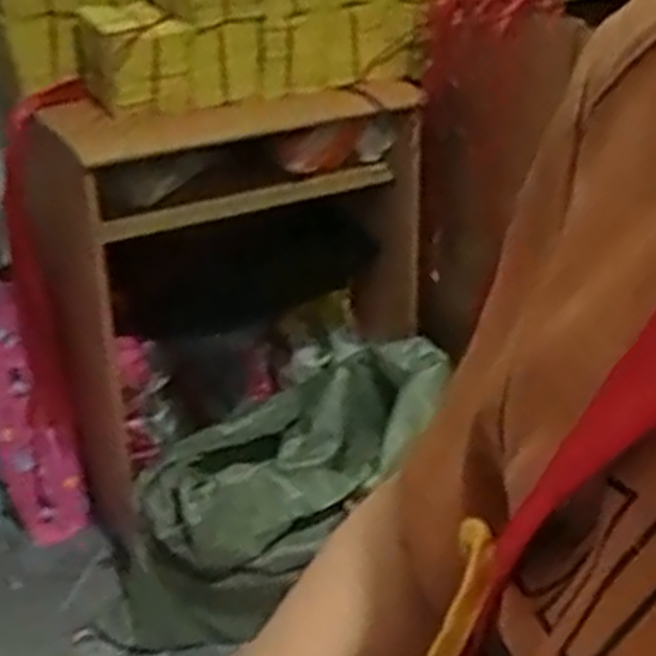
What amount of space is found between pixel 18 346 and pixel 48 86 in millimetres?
491

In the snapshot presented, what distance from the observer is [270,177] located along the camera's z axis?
68.55 inches

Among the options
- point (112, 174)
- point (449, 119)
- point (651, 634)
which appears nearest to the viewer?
point (651, 634)

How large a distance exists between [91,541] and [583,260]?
6.310 ft

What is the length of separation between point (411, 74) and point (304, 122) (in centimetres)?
20.5

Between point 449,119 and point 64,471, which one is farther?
point 64,471

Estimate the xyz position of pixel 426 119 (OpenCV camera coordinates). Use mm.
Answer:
(174, -368, 1730)

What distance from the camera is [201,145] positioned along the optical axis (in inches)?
62.81

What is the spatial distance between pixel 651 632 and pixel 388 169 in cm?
179.1

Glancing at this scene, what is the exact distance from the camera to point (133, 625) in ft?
5.593

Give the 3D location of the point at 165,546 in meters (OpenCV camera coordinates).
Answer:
(-0.247, 0.334, 1.526)

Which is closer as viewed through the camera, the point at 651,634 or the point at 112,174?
the point at 651,634

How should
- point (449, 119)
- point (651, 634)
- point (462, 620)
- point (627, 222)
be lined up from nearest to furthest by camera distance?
point (651, 634) < point (462, 620) < point (627, 222) < point (449, 119)

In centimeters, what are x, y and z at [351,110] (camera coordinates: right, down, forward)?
(4.3, -39.9, 180.8)

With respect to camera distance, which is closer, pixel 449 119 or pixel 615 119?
pixel 615 119

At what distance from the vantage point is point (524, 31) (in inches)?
62.82

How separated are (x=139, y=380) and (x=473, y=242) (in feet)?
2.241

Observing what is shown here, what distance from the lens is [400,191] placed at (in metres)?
1.929

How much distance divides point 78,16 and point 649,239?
1.532m

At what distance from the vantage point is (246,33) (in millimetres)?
1620

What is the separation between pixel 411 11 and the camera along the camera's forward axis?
1814 millimetres

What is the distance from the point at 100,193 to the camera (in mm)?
1494

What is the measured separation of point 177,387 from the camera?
1.942 meters
